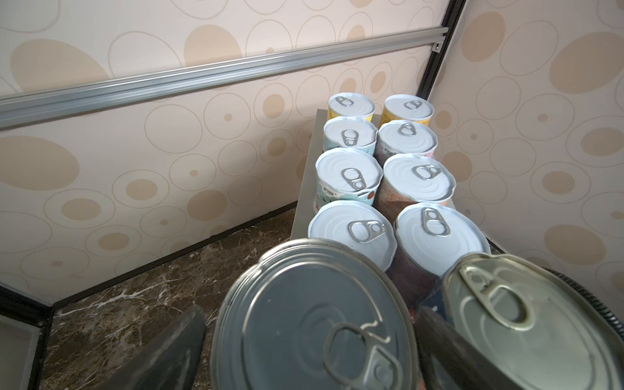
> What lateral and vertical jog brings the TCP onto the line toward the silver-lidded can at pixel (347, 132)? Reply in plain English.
To line the gripper up with the silver-lidded can at pixel (347, 132), it should move 2.2 inches right and 1.0 inches up.
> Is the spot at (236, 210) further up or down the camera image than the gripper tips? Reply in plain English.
The spot at (236, 210) is further up in the camera image.
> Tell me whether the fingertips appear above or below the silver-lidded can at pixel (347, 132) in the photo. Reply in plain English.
The fingertips appear below the silver-lidded can at pixel (347, 132) in the photo.
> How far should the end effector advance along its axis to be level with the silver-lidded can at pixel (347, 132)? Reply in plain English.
Looking down the gripper's axis, the fingertips are behind the silver-lidded can at pixel (347, 132) by 9.3 inches.
